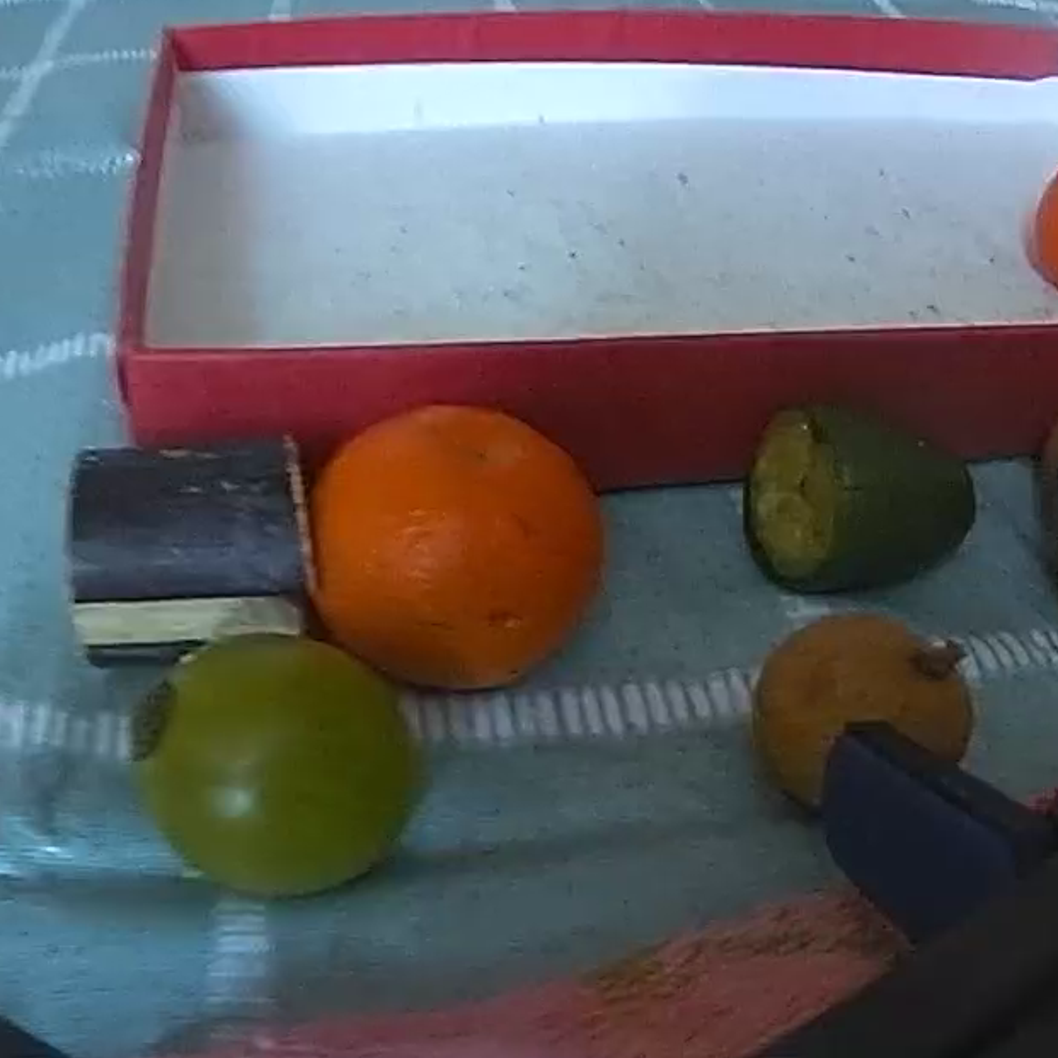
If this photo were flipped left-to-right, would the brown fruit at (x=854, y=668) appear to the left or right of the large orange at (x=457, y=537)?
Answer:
left
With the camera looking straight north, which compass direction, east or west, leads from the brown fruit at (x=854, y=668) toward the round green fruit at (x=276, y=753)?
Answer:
west
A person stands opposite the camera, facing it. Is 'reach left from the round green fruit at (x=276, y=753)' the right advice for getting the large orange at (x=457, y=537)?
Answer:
yes
